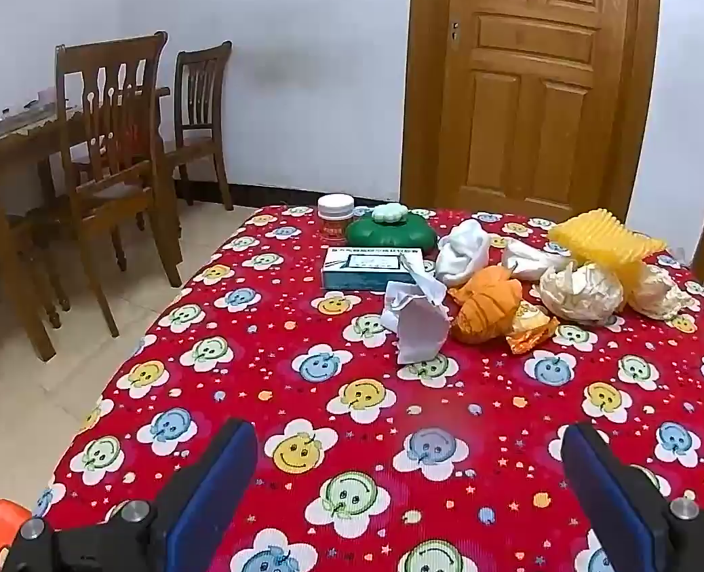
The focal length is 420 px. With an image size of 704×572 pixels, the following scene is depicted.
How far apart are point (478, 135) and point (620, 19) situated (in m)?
0.86

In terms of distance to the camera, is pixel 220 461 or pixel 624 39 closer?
pixel 220 461

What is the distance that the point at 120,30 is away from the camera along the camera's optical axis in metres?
2.05

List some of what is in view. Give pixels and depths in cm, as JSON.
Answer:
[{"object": "teal box", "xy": [367, 268], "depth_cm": 36.0}, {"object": "white paper bag", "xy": [418, 322], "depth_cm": 26.4}, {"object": "orange wrapper", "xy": [485, 305], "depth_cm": 27.2}, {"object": "white cloth wad", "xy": [463, 252], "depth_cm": 34.1}, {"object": "green lidded dish", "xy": [392, 231], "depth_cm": 42.3}, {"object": "white jar", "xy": [336, 215], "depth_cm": 45.0}]

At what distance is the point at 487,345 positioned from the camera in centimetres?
28.9

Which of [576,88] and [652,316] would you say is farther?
[576,88]

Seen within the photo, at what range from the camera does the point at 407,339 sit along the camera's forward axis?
0.890 ft

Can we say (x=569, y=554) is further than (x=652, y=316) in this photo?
No

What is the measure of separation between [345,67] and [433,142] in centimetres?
52.9

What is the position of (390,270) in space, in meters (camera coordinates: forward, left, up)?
(0.355, -0.032, 0.013)

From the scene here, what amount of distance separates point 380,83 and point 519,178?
746 millimetres

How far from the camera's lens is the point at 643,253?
0.27 m

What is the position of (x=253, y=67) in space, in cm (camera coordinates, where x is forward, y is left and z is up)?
(182.9, 51.7, 107.3)

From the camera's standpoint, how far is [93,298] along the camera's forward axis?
1479 millimetres

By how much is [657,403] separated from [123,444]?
0.35m

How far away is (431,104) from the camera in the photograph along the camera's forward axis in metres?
1.68

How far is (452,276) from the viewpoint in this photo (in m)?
0.34

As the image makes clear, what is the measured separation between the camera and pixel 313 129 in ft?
6.11
